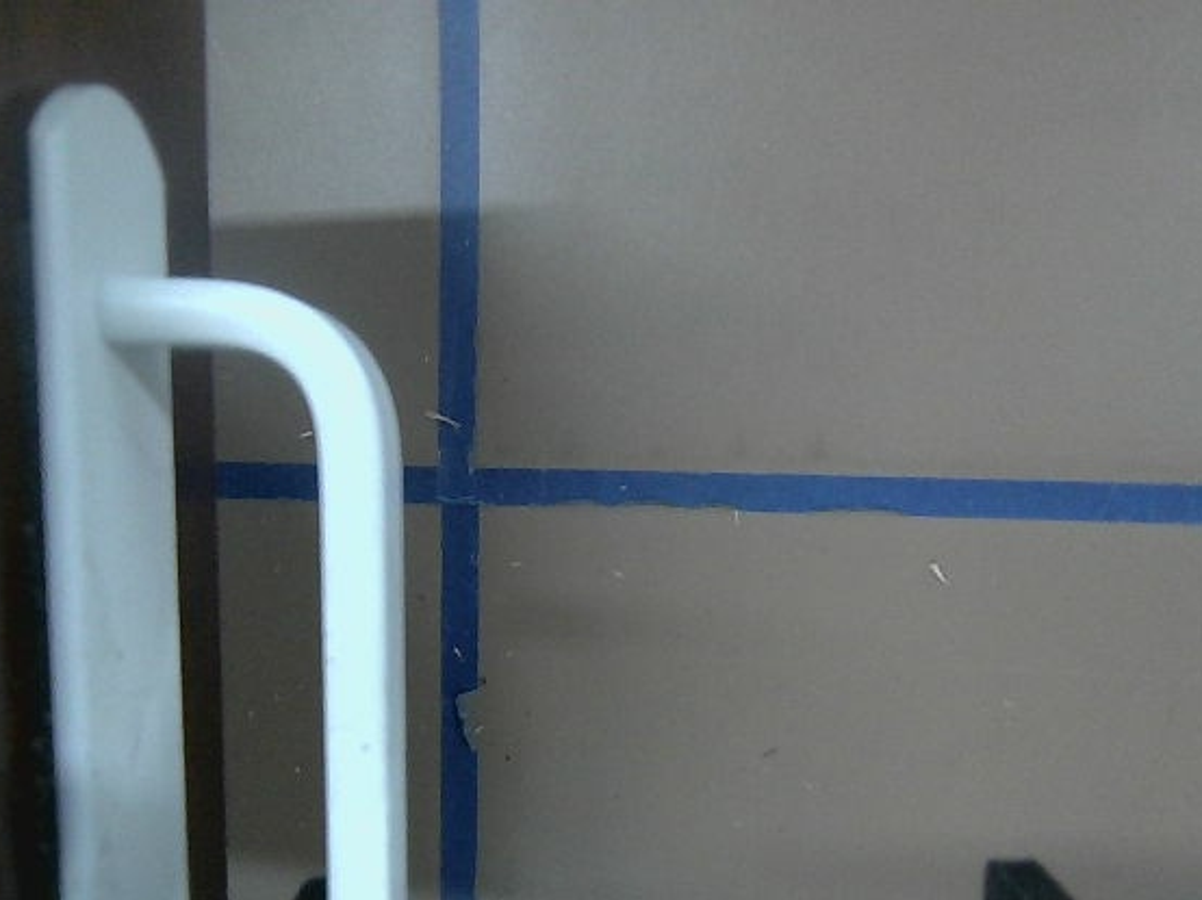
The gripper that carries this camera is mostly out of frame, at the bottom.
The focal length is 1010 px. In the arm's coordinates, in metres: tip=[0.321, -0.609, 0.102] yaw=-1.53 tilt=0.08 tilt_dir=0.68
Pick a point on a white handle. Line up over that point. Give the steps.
White handle: pixel (363, 651)
Where the gripper would land: (662, 727)
Error right in the image ~ -0.039 m
Error up in the image ~ 0.043 m
Image right, in the arm's axes = (cos(yaw), sin(yaw)) = (cos(-1.53), sin(-1.53)) = (0.041, -0.999)
Image up, in the arm's axes = (-sin(yaw), cos(yaw)) = (0.999, 0.041)
Move = error right * image right + error up * image up = -0.039 * (0.041, -0.999) + 0.043 * (0.999, 0.041) = (0.041, 0.041) m
Goal = tip + move = (0.321, -0.609) + (0.041, 0.041) = (0.362, -0.568) m
Length of the move = sqrt(0.041**2 + 0.041**2) = 0.058 m
Lined up before the move (within 0.02 m)? 0.058 >= 0.02, so no
